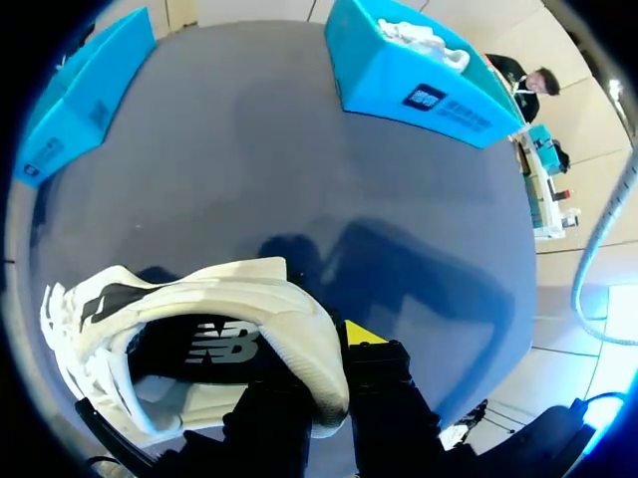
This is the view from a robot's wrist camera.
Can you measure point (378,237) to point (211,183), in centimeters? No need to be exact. 21 centimeters
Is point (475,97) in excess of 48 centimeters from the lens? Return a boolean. false
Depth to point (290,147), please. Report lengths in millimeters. 239 millimeters
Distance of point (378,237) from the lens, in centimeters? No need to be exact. 26 centimeters
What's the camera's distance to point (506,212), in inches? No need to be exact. 15 inches
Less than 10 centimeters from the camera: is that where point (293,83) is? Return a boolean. false
